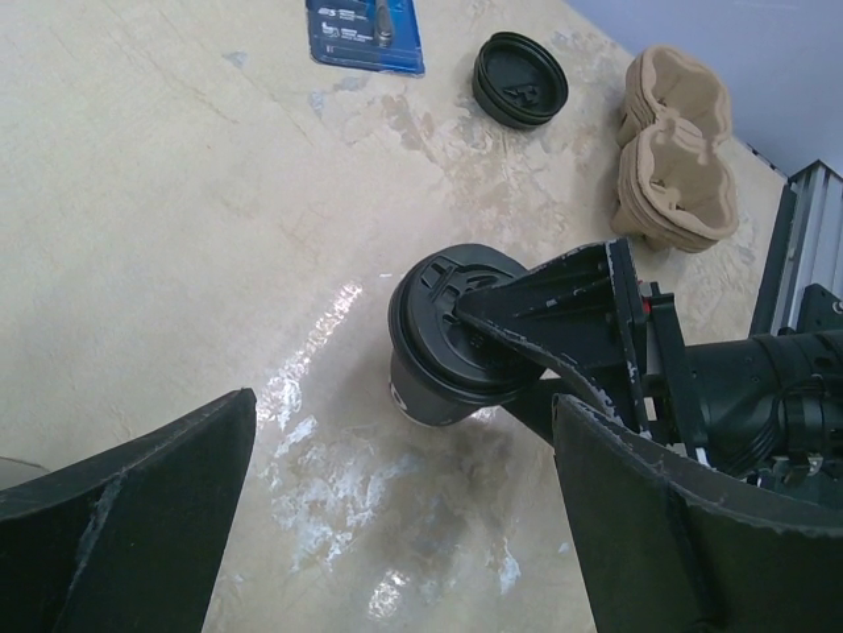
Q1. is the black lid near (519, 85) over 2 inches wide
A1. Yes.

